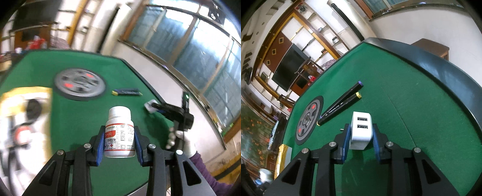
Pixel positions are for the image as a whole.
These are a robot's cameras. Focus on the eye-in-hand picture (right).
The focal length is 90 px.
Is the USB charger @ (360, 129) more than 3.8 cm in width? no
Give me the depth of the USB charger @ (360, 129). 10.1 cm.
